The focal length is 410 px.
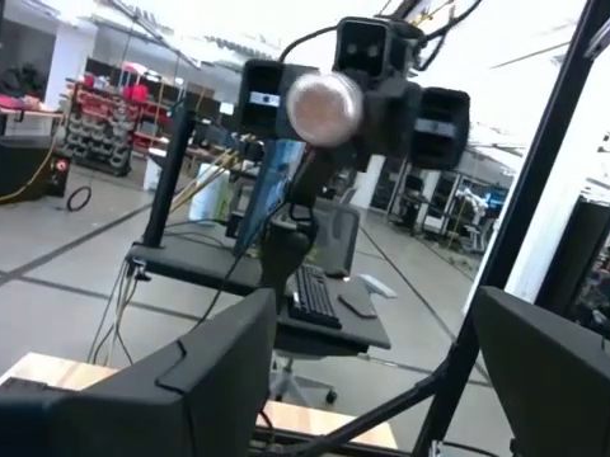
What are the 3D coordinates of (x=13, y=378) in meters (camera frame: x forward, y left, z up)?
(0.750, 0.503, -0.261)

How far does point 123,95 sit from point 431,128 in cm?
608.2

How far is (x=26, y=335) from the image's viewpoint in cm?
233.9

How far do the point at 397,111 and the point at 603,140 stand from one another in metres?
5.207

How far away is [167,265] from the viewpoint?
114.9 cm

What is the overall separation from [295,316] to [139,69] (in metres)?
5.364

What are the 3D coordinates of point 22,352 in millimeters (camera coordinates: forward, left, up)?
(2205, 1434, -633)

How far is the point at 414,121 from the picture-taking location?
301 mm

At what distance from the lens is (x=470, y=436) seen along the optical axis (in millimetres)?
2518

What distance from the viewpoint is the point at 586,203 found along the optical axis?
13.730ft

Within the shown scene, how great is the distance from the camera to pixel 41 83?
5303mm

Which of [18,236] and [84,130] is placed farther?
[84,130]

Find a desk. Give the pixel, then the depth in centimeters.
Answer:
(355, 328), 124.8 centimeters

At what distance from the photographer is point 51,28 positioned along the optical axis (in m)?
5.206

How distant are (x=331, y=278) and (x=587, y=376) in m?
1.565

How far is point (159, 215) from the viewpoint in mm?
1194

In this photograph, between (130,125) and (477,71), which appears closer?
(477,71)

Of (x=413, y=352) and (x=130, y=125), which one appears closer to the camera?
(x=413, y=352)
